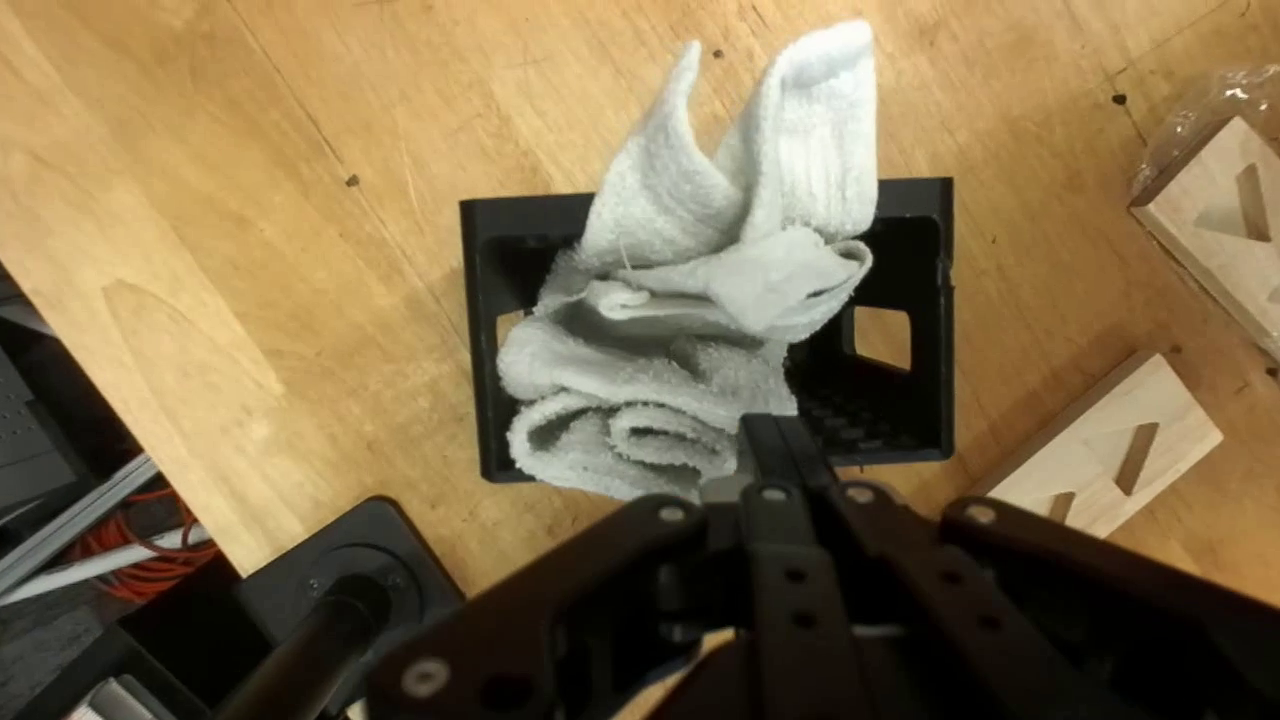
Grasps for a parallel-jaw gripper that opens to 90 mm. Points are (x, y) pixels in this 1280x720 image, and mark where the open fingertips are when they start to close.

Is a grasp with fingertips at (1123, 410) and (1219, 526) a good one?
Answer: No

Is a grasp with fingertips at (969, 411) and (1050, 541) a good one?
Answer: No

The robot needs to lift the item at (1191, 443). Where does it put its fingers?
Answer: [[1046, 397], [1142, 515]]

